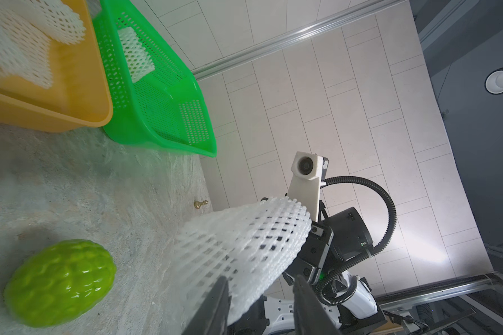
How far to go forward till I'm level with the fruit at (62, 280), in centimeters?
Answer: 4.9
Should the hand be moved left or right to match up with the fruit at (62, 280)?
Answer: left
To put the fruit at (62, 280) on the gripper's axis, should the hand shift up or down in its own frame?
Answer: down
